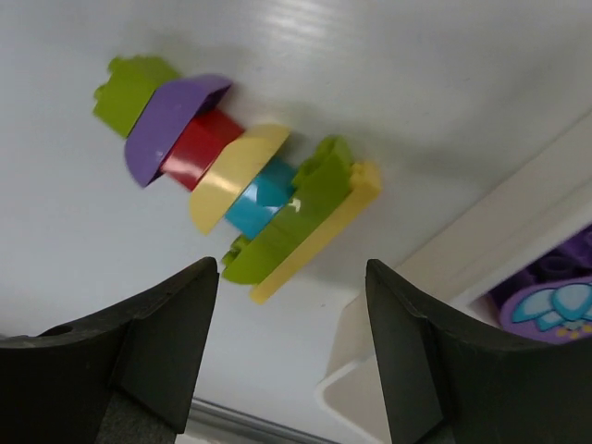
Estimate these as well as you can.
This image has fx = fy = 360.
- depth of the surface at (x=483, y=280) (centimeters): 14.1
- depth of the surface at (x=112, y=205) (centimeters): 22.8
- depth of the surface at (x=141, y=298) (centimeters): 9.8
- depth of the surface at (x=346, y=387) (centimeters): 20.6
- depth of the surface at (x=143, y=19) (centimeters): 17.5
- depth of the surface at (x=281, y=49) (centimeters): 17.2
